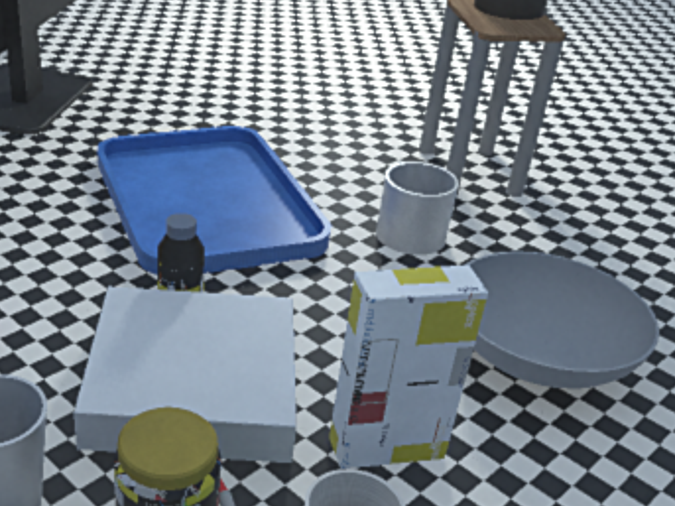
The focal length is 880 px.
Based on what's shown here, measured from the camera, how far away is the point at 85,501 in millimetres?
677

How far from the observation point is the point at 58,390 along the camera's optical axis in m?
0.778

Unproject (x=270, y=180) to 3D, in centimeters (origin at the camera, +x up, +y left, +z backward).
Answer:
(9.6, 8.9, -116.1)

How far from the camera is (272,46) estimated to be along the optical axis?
5.242 feet

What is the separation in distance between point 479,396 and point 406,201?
0.263 meters

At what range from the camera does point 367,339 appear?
670 mm

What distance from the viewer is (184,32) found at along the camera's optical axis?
1617 mm

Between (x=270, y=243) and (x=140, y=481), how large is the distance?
1.451ft

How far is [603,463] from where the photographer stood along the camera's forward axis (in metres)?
0.792

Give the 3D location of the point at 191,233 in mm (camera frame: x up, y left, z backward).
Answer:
(19, 142, -850)

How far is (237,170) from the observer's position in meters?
1.174

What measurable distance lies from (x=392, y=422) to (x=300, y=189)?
1.458 ft

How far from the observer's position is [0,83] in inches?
51.95

